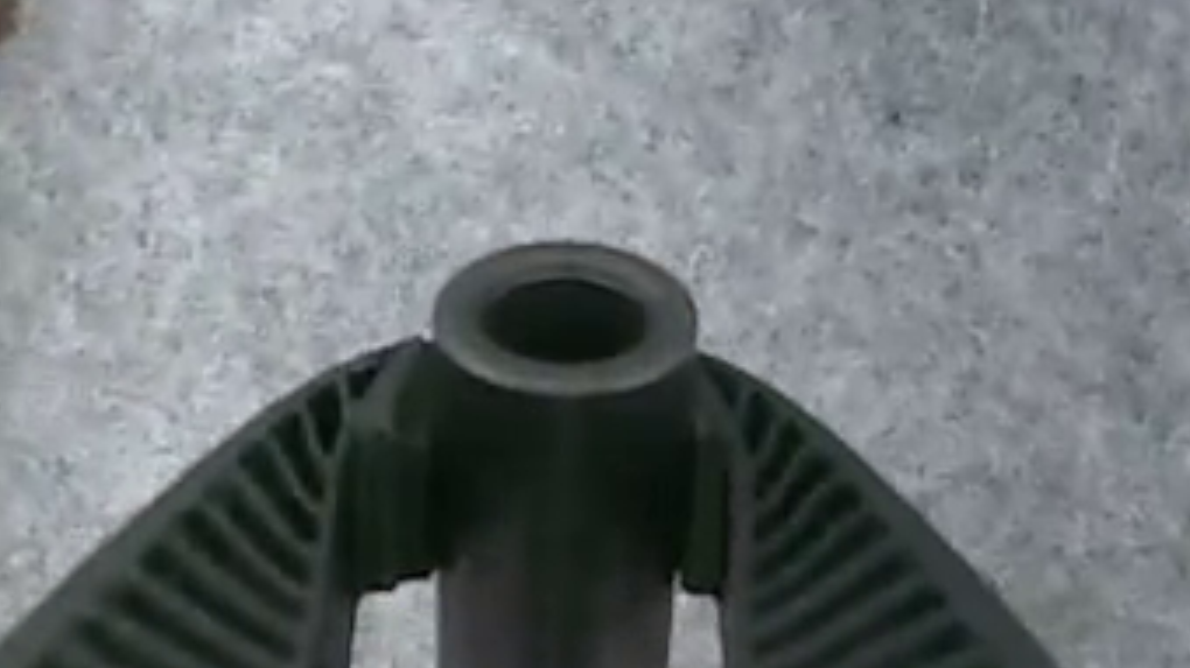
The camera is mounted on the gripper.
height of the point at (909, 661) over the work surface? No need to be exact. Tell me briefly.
It's 119 millimetres up.
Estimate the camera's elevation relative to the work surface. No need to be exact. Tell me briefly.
The camera is at 219 millimetres.
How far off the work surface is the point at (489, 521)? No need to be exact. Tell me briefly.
Its height is 102 millimetres.
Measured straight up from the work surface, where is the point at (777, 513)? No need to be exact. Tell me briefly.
It's 105 millimetres up.
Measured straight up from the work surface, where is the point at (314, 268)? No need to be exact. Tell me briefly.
It's 0 millimetres up.
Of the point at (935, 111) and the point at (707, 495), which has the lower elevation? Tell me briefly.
It's the point at (935, 111).
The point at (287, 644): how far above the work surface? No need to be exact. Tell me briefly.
It's 126 millimetres up.
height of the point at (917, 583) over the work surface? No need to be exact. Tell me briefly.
It's 113 millimetres up.
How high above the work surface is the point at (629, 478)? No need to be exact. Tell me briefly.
It's 102 millimetres up.
